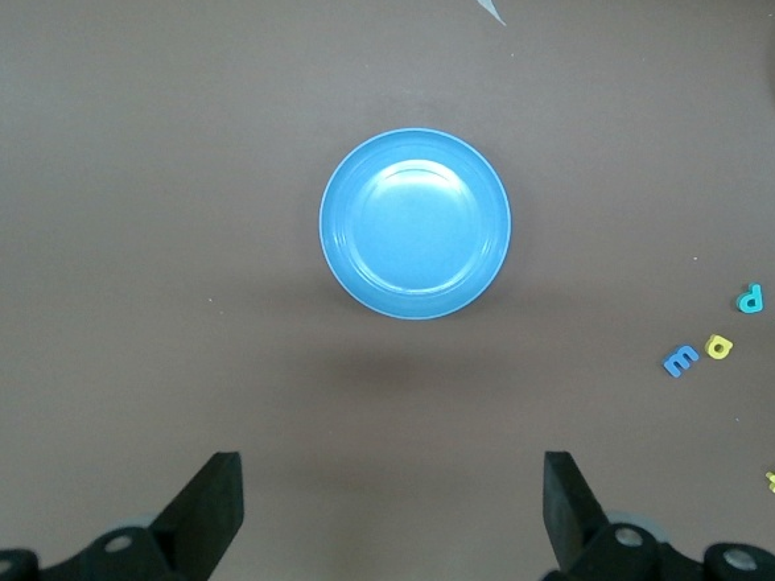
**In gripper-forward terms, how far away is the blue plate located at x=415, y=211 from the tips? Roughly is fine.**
39 cm

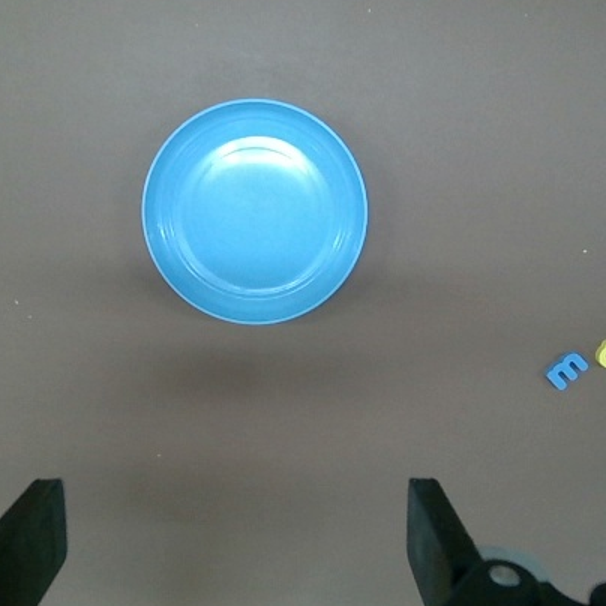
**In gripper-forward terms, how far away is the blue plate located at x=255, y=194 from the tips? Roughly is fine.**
37 cm

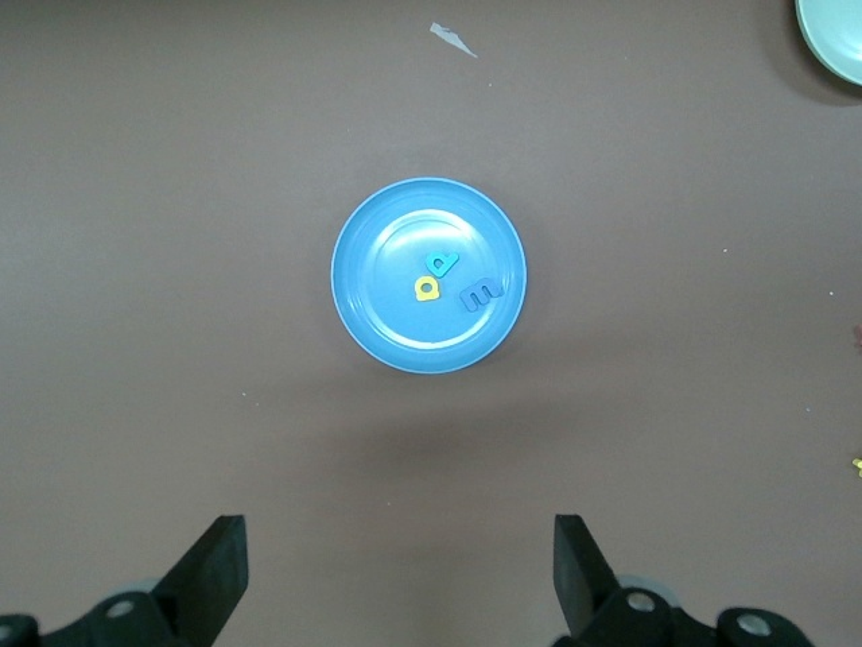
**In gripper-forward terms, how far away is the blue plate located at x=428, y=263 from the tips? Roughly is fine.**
38 cm

